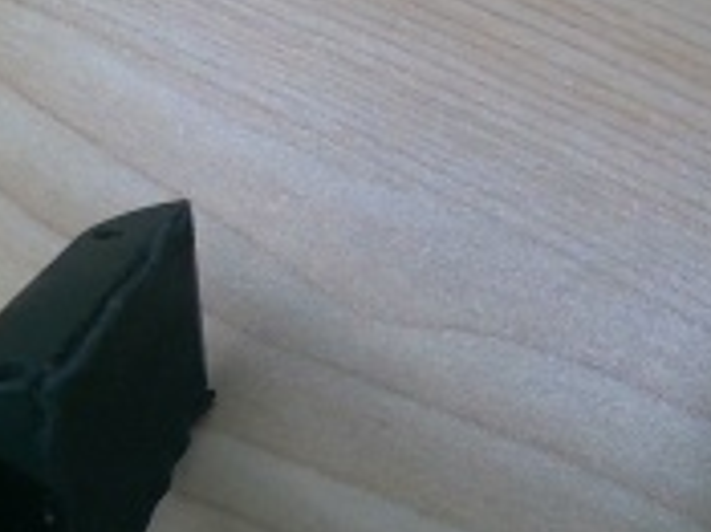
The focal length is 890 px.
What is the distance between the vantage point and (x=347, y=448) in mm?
103

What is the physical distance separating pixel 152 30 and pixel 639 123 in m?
0.072

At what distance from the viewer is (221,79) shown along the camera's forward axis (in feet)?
0.415

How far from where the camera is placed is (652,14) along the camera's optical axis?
0.414 ft

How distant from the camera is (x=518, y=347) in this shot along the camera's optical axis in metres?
0.107

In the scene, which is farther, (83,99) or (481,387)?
(83,99)

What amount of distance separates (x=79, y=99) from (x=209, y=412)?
0.050 metres

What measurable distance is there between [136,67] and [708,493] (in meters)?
0.094

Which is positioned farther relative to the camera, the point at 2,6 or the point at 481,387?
the point at 2,6

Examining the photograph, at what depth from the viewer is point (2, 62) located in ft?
0.429

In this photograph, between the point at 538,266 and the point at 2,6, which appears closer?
the point at 538,266

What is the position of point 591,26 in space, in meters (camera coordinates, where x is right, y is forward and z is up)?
(0.035, 0.126, 0.035)

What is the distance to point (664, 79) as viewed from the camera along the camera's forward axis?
121 mm

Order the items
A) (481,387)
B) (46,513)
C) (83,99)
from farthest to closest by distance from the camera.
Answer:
(83,99) → (481,387) → (46,513)

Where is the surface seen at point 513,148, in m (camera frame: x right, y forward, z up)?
(0.022, 0.118, 0.016)

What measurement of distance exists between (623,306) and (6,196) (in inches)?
3.21

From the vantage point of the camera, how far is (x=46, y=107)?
0.415 feet

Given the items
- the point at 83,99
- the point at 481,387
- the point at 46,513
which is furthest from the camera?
the point at 83,99

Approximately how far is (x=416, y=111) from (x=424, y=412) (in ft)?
0.139

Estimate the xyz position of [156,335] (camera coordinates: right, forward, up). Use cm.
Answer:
(-1.7, 8.0, -0.6)

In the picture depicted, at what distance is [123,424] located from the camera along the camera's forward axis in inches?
2.90

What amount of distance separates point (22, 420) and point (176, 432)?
1.16 inches

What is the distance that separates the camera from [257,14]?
0.131 m
